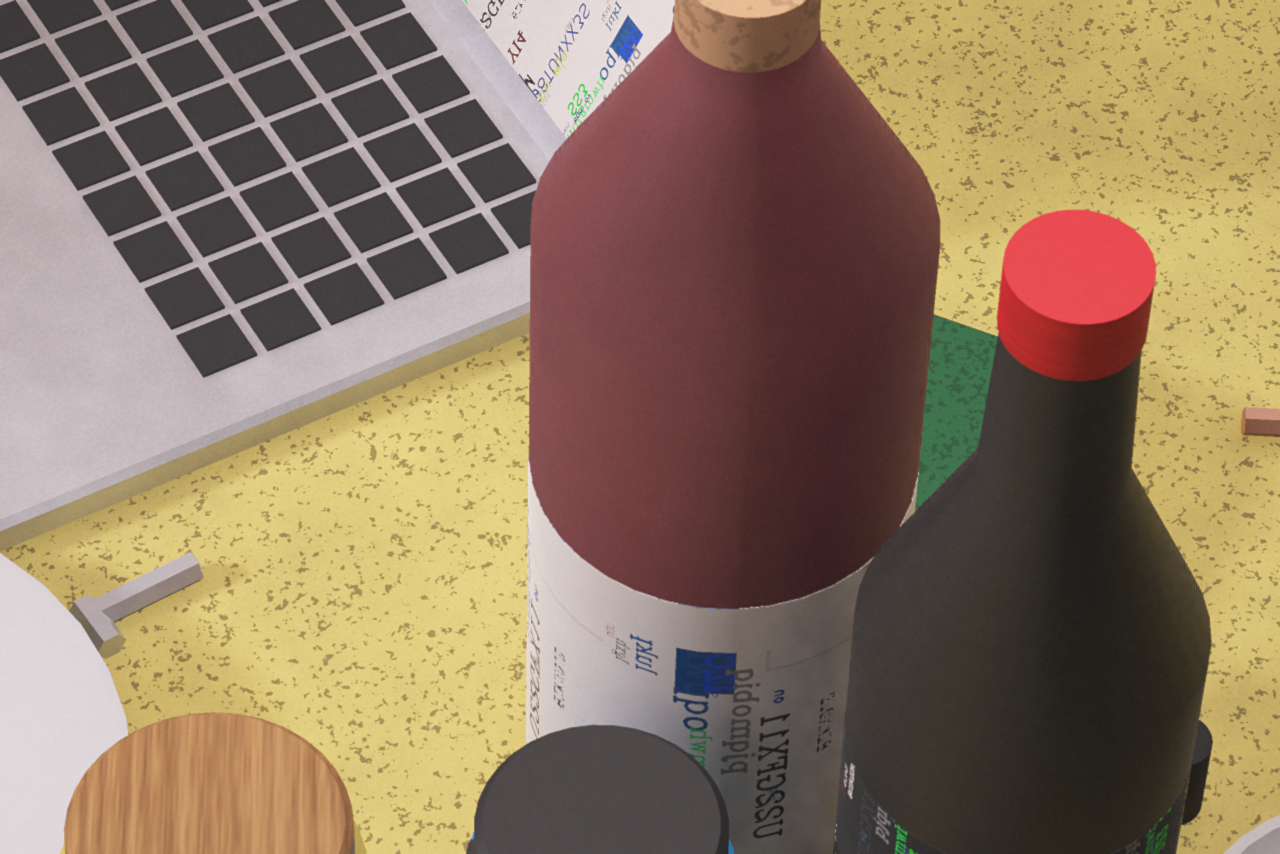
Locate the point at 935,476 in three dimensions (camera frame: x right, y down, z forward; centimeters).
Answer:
(7.6, 1.3, 133.4)

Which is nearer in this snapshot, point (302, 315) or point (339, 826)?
point (339, 826)

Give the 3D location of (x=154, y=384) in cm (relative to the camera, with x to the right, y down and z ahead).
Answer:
(-12.8, -1.1, 136.9)

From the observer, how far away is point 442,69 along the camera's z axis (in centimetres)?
144.3

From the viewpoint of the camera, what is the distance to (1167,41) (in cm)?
147.4

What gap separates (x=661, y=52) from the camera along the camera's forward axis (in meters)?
1.07

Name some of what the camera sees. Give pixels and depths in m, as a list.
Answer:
- bottle (1034, 597): 1.061 m

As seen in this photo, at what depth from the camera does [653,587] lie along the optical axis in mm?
1143

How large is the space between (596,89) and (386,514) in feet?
0.45

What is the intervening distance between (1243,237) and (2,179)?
1.115 ft

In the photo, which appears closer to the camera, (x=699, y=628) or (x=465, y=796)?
(x=699, y=628)

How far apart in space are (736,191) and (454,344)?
12.72 inches

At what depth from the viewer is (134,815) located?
3.848ft

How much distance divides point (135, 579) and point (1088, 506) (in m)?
0.36

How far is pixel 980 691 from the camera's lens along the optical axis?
107.4 cm

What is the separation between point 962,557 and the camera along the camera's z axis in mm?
1066

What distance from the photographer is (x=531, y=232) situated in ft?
3.64

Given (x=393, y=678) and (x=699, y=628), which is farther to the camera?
(x=393, y=678)
